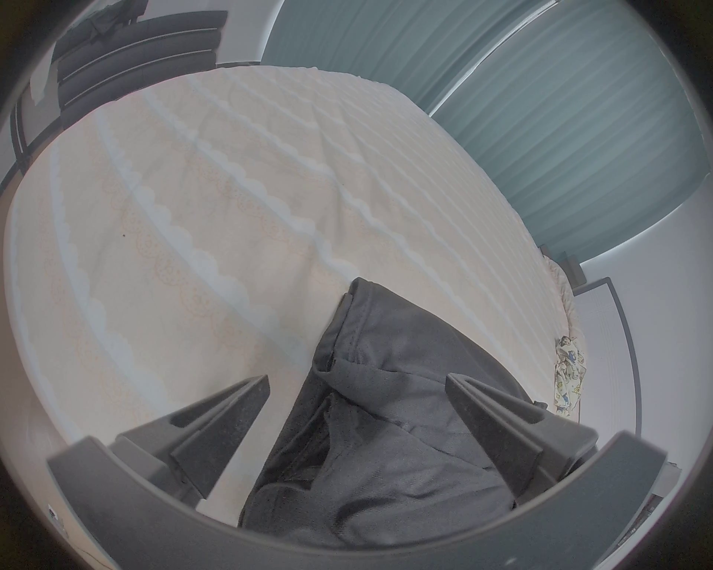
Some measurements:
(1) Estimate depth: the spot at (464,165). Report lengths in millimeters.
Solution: 617 mm.
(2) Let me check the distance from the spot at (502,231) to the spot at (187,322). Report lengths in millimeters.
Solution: 727 mm.
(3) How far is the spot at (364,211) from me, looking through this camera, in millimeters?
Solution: 203 mm.
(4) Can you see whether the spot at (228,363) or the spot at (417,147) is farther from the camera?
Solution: The spot at (417,147).
